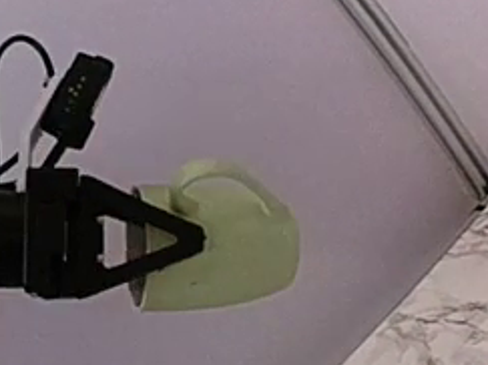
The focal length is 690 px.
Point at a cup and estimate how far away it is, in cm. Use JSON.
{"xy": [250, 259], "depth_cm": 42.2}
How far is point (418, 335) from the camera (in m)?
0.643
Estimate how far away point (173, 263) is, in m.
0.401
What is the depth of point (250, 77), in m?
0.753
